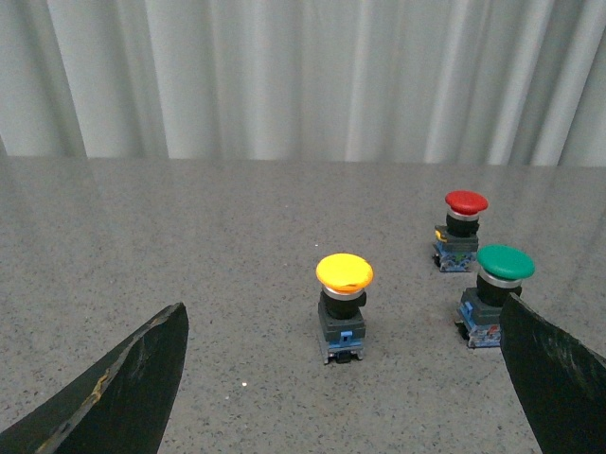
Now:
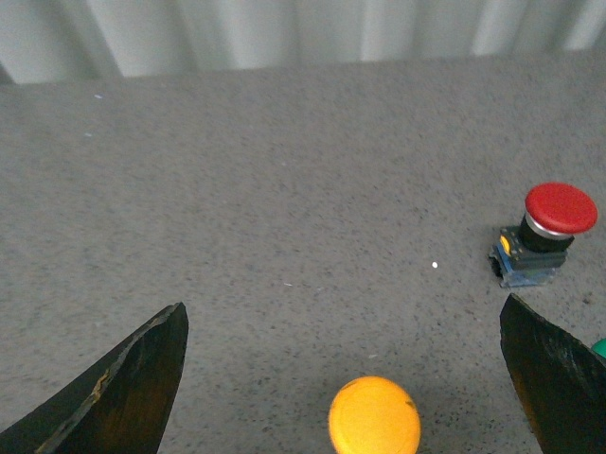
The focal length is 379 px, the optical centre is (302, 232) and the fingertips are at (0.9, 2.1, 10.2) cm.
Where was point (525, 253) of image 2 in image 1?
[451, 237]
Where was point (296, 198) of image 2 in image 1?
[295, 223]
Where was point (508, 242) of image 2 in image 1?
[439, 232]
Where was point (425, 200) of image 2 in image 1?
[388, 228]
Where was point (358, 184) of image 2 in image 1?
[340, 219]
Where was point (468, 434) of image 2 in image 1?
[414, 342]
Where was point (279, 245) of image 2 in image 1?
[280, 245]
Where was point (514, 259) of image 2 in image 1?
[444, 241]
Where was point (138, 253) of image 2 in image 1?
[174, 244]
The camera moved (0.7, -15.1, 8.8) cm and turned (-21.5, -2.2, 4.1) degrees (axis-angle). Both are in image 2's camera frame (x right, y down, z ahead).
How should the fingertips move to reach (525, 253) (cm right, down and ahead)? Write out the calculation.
Same point in image 1: (451, 237)
Lens distortion: small
With the camera's turn undone = (451, 237) rotated by (21.5, 2.2, -4.1) degrees = (475, 75)
Disparity in y = 75 − 253 = -178 px
Pixels from centre = 75 − 232 = -157 px
Depth = (focal length × move down − pixels from centre × move ahead) ÷ disparity = (379 × (-15.1) − (-157) × 8.8) ÷ (-178) = (-5722.9 − (-1381.6)) ÷ (-178) = -4341.3 ÷ (-178) = 24.4 cm
Right of the camera ≈ 14.5 cm
Down from the camera ≈ 1.3 cm
Offset = (right, down, depth) − fingertips = (14.5, 1.3, 24.4) − (0.9, 2.1, 10.2) = (13.6, -0.8, 14.2) cm
Between the fingers? no
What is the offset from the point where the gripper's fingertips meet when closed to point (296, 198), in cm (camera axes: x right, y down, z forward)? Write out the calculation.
Same point in image 1: (295, 223)
Lens distortion: small
With the camera's turn undone = (295, 223) rotated by (21.5, 2.2, -4.1) degrees = (304, 72)
Disparity in y = 72 − 198 = -126 px
Pixels from centre = 72 − 232 = -160 px
Depth = (focal length × move down − pixels from centre × move ahead) ÷ disparity = (379 × (-15.1) − (-160) × 8.8) ÷ (-126) = (-5722.9 − (-1408)) ÷ (-126) = -4314.9 ÷ (-126) = 34.2 cm
Right of the camera = (x − centre x) × depth ÷ focal length = (296 − 302) × 34.2 ÷ 379 = -0.5 cm
Down from the camera = (y − centre y) × depth ÷ focal length = (198 − 232) × 34.2 ÷ 379 = -3.1 cm
Offset = (right, down, depth) − fingertips = (-0.5, -3.1, 34.2) − (0.9, 2.1, 10.2) = (-1.4, -5.2, 24.0) cm
Between the fingers? no
